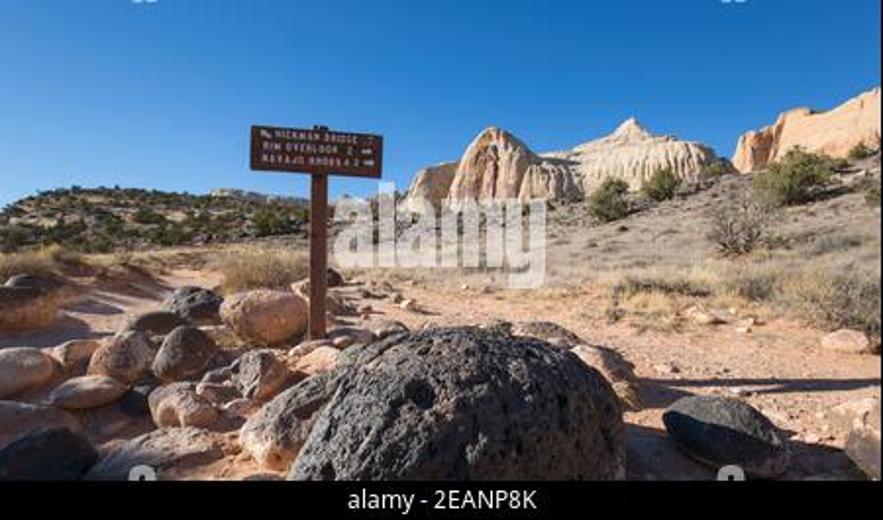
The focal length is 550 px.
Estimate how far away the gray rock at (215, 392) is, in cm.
441.4
